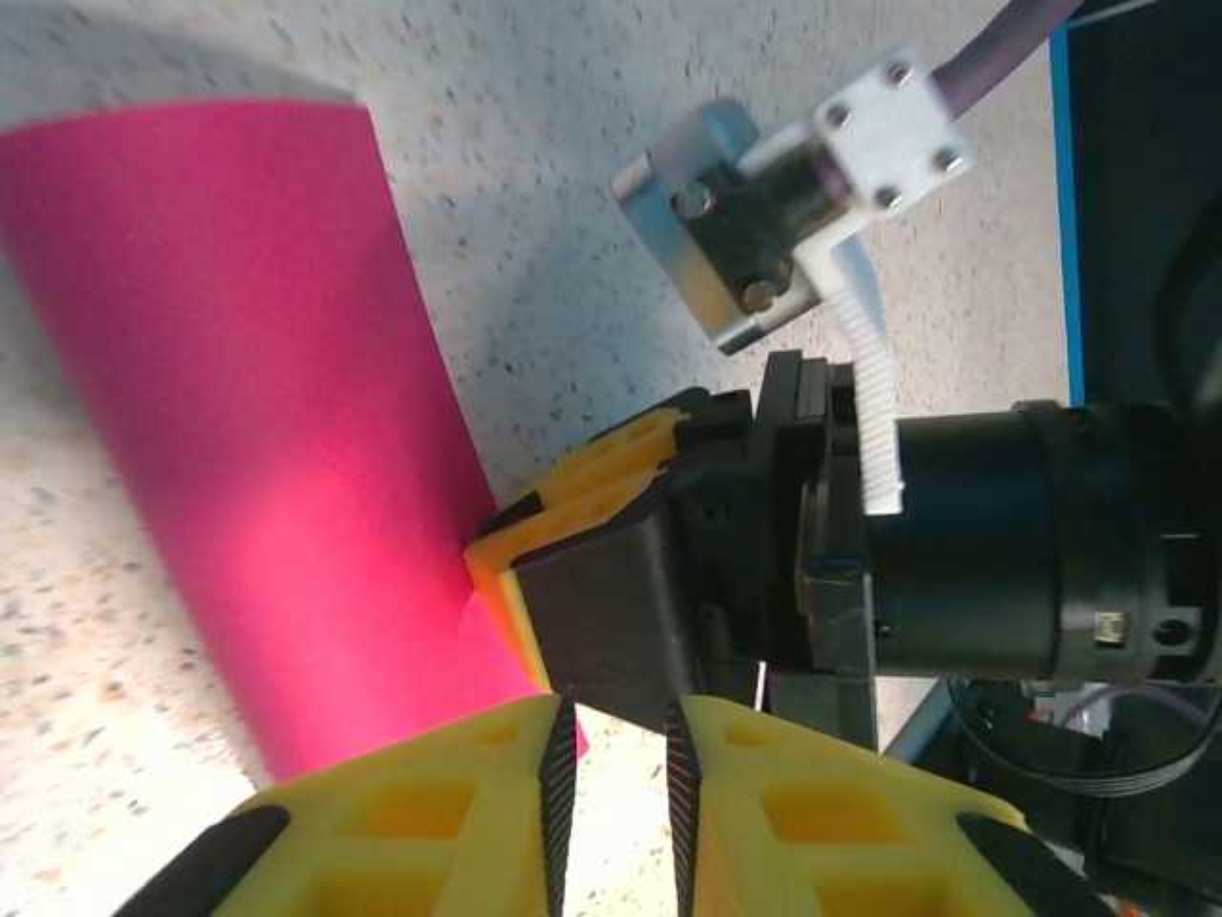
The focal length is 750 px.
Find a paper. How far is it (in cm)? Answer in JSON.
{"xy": [210, 253], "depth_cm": 14.2}
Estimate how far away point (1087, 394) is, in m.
0.621
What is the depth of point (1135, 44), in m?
0.526
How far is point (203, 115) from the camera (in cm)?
14.1
